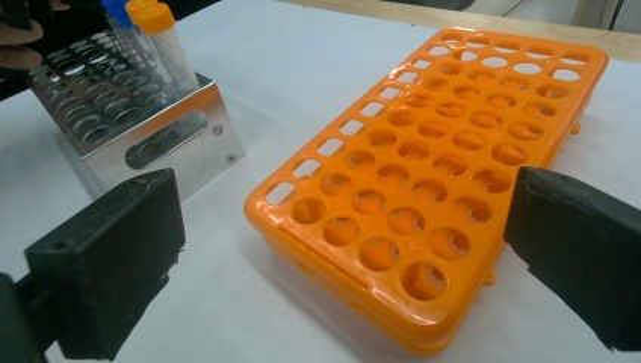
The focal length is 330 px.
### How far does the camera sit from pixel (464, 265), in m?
Roughly 0.139 m

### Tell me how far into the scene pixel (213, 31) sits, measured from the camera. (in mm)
Roughly 518 mm

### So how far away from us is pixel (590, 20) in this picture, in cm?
Roughly 118.5 cm

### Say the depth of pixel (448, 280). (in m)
Roughly 0.136 m

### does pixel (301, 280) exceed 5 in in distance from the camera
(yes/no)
Yes

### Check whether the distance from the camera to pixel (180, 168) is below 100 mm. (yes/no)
No

